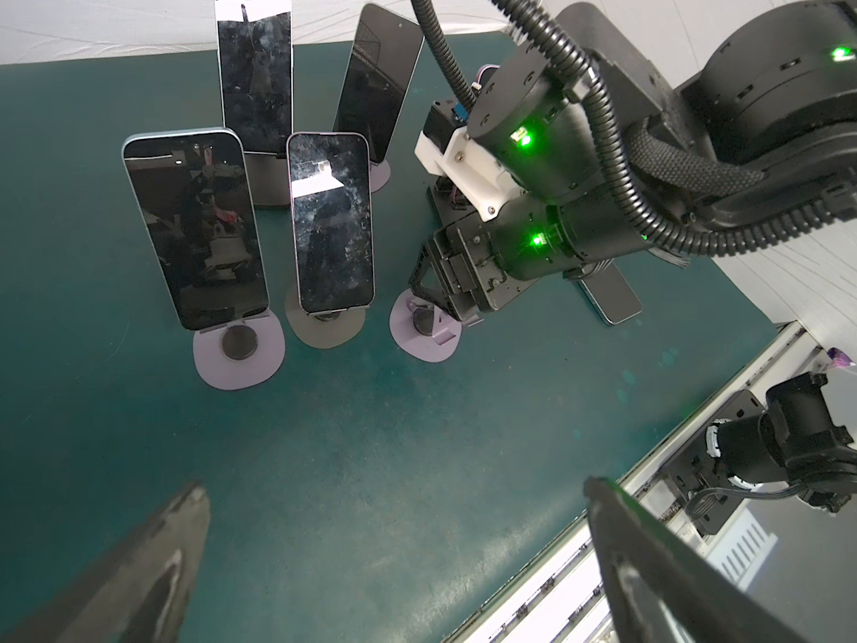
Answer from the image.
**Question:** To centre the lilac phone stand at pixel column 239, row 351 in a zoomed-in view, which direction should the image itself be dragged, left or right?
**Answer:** right

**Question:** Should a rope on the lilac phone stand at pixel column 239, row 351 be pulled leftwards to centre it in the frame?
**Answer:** no

